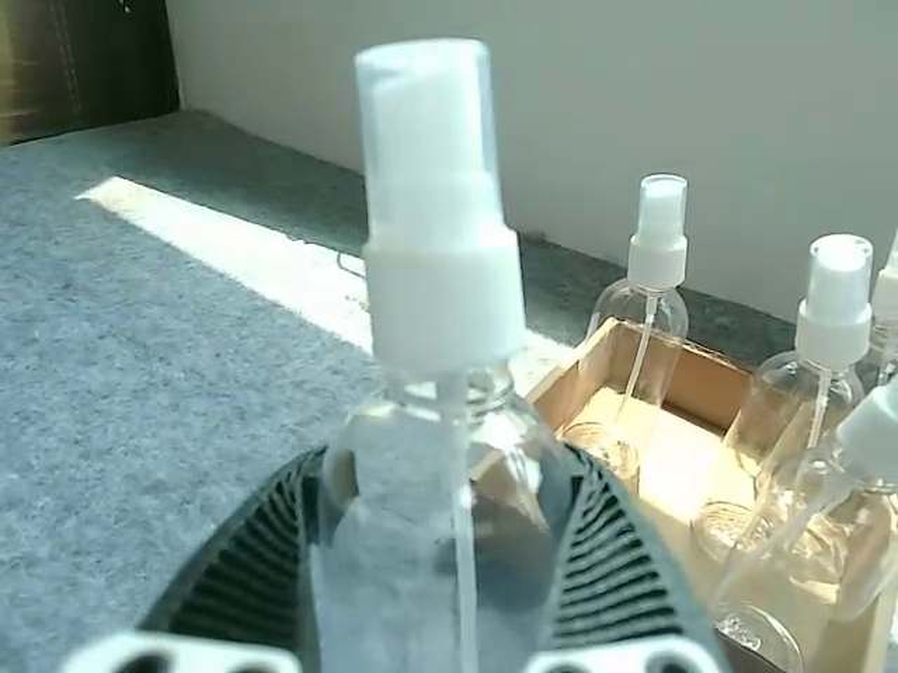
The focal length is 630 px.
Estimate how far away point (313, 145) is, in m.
0.625
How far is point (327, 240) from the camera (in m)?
0.486
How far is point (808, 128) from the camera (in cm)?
38.5
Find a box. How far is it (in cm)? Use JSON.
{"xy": [709, 384], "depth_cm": 33.9}
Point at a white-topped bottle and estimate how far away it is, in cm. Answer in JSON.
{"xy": [806, 389], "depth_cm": 23.3}
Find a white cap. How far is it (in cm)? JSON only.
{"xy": [441, 248], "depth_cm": 9.1}
